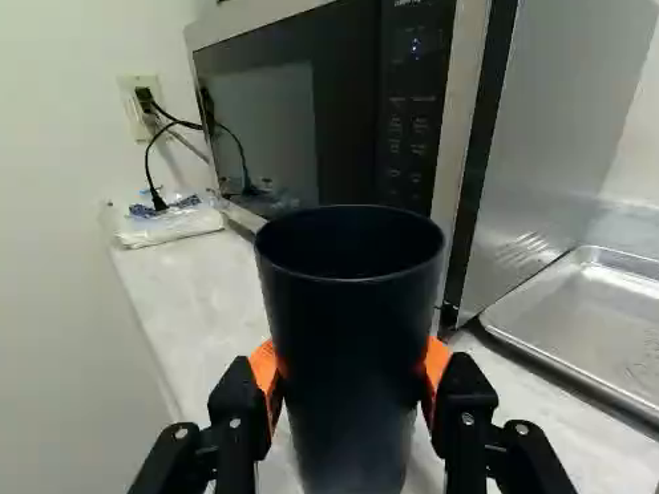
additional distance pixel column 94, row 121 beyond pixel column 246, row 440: 0.508 m.
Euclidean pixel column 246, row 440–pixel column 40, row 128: 0.705 m.
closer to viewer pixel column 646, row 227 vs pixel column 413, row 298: Pixel column 413, row 298.
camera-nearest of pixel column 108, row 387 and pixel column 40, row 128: Pixel column 40, row 128.
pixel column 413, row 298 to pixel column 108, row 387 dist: 0.915 m.
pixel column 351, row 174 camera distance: 0.305 m.
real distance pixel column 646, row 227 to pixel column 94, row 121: 0.918 m.
